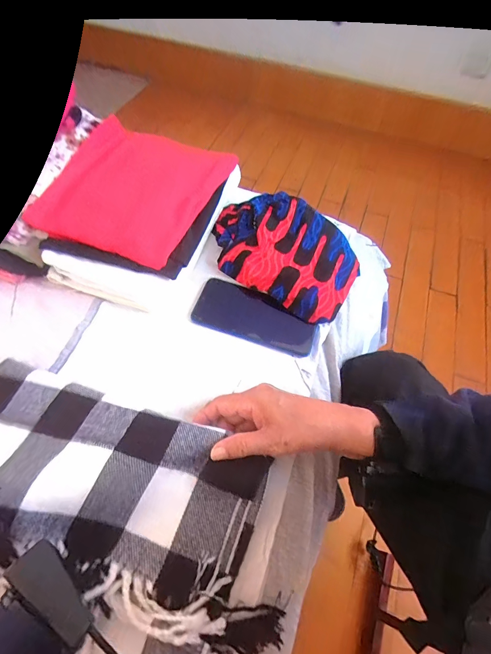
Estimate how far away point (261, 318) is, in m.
0.464
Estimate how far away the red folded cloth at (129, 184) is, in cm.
49.3
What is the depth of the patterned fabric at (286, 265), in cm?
50.4
